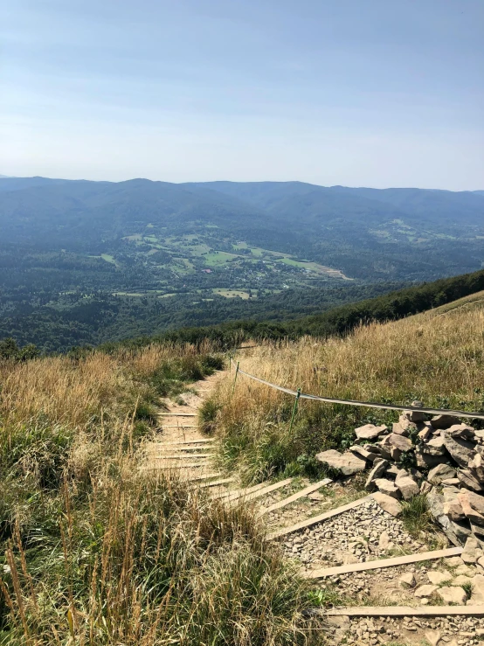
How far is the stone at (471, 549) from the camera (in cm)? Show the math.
Endpoints: (471, 535), (471, 563)
Physical size ≈ 21.0 cm
Apparent size = 563 − 535 = 28 px
Focal length ≈ 390 px
Distance from the camera = focal length × physical size ÷ apparent size = 390 × 21.0 ÷ 28 = 292.5 cm
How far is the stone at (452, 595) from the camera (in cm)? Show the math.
Endpoints: (438, 593), (466, 594)
Physical size ≈ 18.7 cm
Apparent size = √((466 − 438)² + (594 − 593)²) = 28 px
Distance from the camera = focal length × physical size ÷ apparent size = 390 × 18.7 ÷ 28 = 260.5 cm
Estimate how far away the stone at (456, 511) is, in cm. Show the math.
Endpoints: (449, 500), (457, 521)
Physical size ≈ 18.2 cm
Apparent size = √((457 − 449)² + (521 − 500)²) = 22 px
Distance from the camera = focal length × physical size ÷ apparent size = 390 × 18.2 ÷ 22 = 322.6 cm
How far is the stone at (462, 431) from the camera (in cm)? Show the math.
Endpoints: (445, 430), (474, 434)
Physical size ≈ 29.8 cm
Apparent size = √((474 − 445)² + (434 − 430)²) = 29 px
Distance from the camera = focal length × physical size ÷ apparent size = 390 × 29.8 ÷ 29 = 400.8 cm
